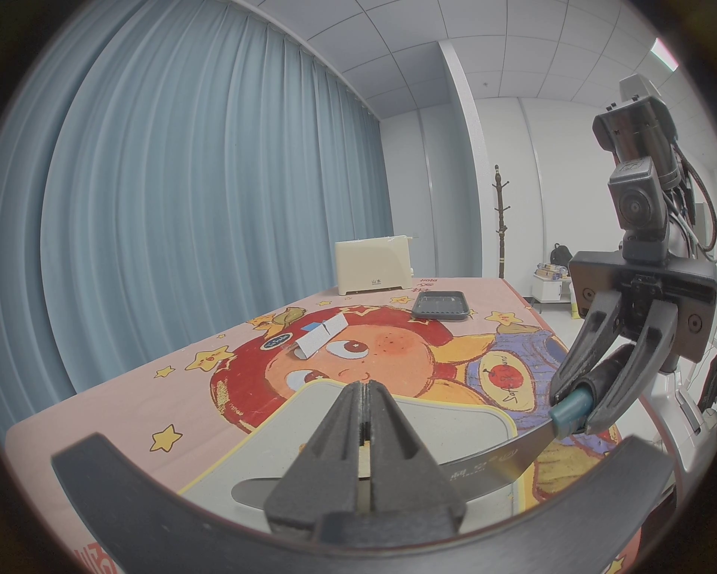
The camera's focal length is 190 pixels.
In terms of distance to the camera, which is greater: point (520, 331) or point (435, 122)? Answer in a sentence.
Point (435, 122) sits farther back.

Which has more distance from the camera: point (315, 318) or point (527, 272)? Tell me briefly.
point (527, 272)

i need the depth for point (188, 271)
Round it. Answer in a sentence.
Its depth is about 0.7 meters.

I'm wondering how far point (188, 271) is from point (520, 331). Round it. Tell me briefly.
Looks like 1.1 meters.

What's the z-distance of point (518, 211) from the camera? Round it. Answer in a sentence.
The depth is 1.9 meters.

